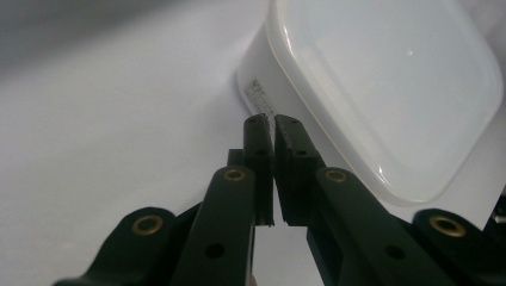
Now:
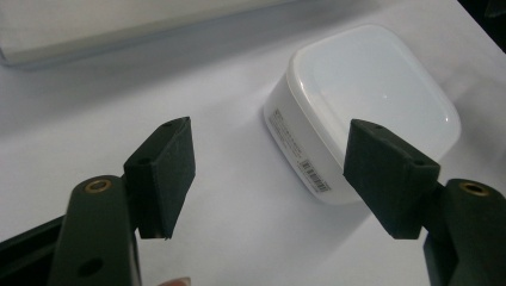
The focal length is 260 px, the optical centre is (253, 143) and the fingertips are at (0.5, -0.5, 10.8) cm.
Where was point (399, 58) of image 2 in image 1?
out of view
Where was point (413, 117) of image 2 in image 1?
[443, 80]
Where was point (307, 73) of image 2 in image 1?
[296, 20]
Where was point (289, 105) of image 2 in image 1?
[270, 72]
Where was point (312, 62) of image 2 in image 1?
[305, 5]
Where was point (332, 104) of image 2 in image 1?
[330, 61]
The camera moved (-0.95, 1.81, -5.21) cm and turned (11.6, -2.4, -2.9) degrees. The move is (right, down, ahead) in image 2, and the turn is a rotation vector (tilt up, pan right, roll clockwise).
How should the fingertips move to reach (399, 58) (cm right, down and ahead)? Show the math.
In image 1: out of view, so can't triangulate
Depth ~ 20.1 cm
Right of the camera = (x - centre x) * depth / focal length = (399 - 253) * 20.1 / 260 = 11.3 cm
Down from the camera = (y - centre y) * depth / focal length = (58 - 143) * 20.1 / 260 = -6.6 cm
Offset = (right, down, depth) - fingertips = (11.3, -6.6, 20.1) - (0.5, -0.5, 10.8) = (10.8, -6.1, 9.3) cm
Would the fingertips close on that exact spot? no
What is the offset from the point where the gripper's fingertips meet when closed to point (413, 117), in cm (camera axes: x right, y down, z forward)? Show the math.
In image 1: (443, 80)
Lens distortion: small
Corrected for the turn = (443, 80) rotated by (-11.6, 2.4, 2.9) degrees = (457, 143)
Shift in x = 457 - 413 = 44 px
Pixels from centre = 457 - 253 = 204 px
Depth = (focal length * move right - pixels from centre * move ahead) / shift = (260 * (-0.95) - 204 * (-5.21)) / 44 = (-247 - (-1062.84)) / 44 = 815.84 / 44 = 18.5 cm
Right of the camera = (x - centre x) * depth / focal length = (413 - 253) * 18.5 / 260 = 11.4 cm
Down from the camera = (y - centre y) * depth / focal length = (117 - 143) * 18.5 / 260 = -1.9 cm
Offset = (right, down, depth) - fingertips = (11.4, -1.9, 18.5) - (0.5, -0.5, 10.8) = (10.9, -1.4, 7.7) cm
Would the fingertips close on that exact spot? no
